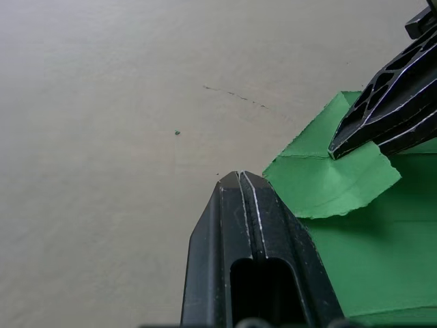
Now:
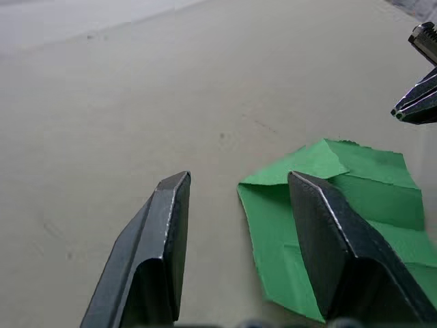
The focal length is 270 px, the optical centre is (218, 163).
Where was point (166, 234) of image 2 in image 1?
on the gripper
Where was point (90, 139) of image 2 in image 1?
out of view
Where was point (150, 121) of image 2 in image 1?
[35, 130]
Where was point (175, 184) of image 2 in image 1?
on the gripper
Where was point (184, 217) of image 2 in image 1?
on the gripper
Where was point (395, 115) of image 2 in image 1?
moved
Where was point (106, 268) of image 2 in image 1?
on the gripper
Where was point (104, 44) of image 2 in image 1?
out of view
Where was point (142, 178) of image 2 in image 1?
[18, 251]
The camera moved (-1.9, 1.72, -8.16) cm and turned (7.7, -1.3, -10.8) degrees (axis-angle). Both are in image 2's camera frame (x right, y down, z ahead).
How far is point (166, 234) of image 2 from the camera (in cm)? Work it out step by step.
Match in image 1: it moves with the camera, so can't triangulate
Depth by eye ≈ 6.4 cm
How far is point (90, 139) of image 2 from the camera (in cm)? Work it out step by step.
Match in image 1: out of view, so can't triangulate
Depth by eye ≈ 16.6 cm
